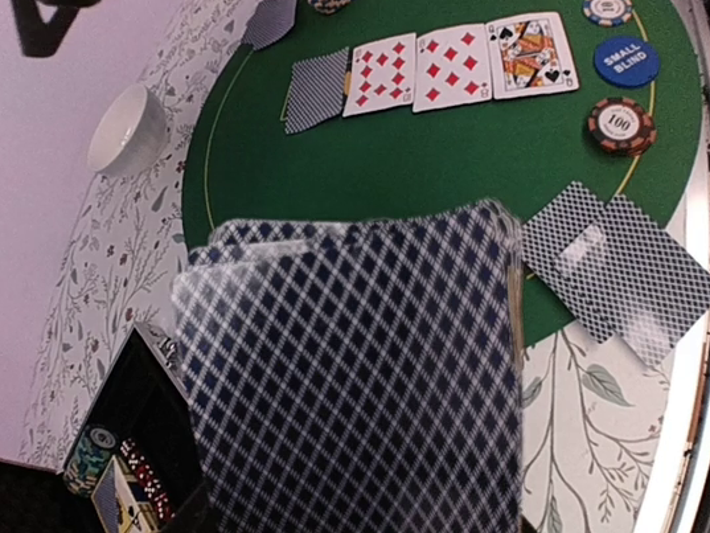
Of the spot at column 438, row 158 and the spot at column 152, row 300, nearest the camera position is the spot at column 438, row 158.
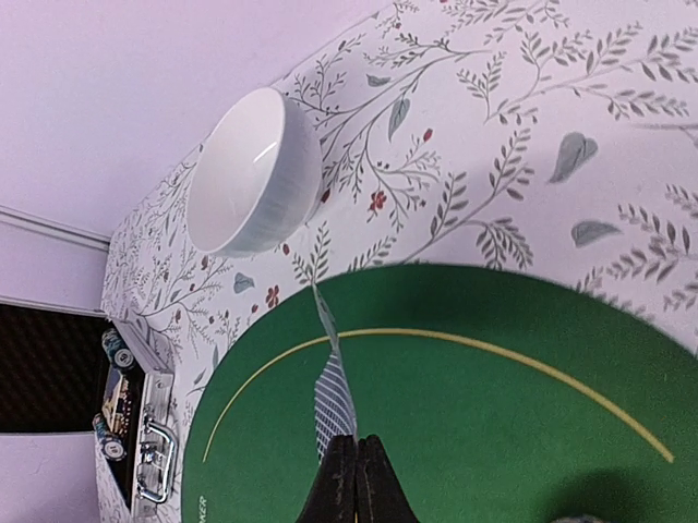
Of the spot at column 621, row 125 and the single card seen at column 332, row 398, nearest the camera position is the single card seen at column 332, row 398.
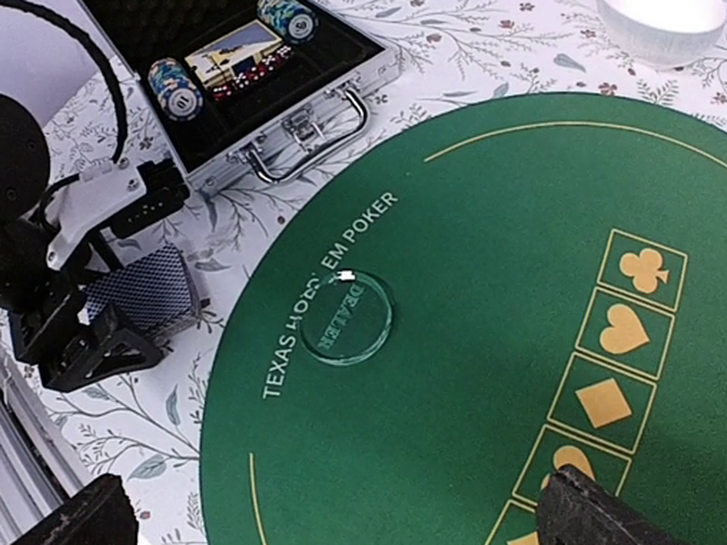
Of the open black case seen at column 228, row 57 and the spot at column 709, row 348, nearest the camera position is the spot at column 709, row 348.
